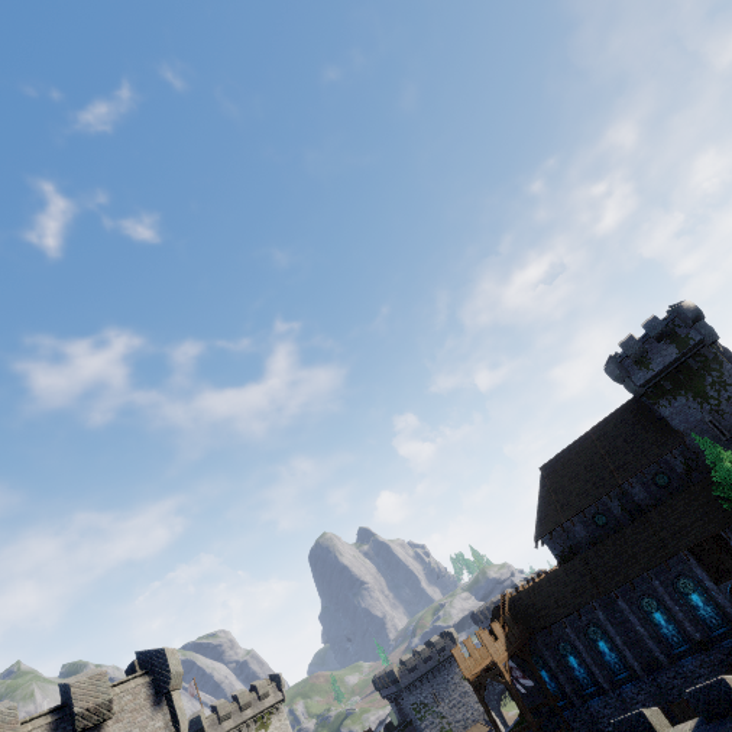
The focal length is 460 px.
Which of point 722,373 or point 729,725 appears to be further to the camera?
point 722,373

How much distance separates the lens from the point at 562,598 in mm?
35983

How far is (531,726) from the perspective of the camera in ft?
97.2

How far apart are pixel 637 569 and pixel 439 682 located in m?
42.5

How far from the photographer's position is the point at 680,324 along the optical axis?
114 ft

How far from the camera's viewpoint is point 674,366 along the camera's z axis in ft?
113

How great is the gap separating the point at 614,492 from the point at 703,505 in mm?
6920

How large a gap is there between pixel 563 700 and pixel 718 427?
25.0 meters

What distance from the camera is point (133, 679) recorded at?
2038 centimetres

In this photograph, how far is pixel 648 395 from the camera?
36.0 m

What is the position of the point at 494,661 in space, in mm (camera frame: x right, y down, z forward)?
(9409, 21644, 31710)

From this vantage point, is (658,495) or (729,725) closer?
(729,725)

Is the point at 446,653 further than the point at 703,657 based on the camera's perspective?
Yes

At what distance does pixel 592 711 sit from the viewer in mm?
32727

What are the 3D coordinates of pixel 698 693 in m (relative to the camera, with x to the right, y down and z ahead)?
(10.75, 10.62, 13.50)

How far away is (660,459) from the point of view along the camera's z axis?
34.8 m

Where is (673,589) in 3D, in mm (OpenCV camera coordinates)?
(22180, 16157, 30691)

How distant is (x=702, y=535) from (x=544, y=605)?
1383 centimetres

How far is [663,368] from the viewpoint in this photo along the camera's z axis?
3498 centimetres

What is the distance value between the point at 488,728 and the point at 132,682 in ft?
191

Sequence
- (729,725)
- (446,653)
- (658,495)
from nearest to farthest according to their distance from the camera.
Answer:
(729,725), (658,495), (446,653)

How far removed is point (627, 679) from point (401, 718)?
1731 inches

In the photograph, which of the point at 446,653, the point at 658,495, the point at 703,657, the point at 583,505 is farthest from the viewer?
the point at 446,653
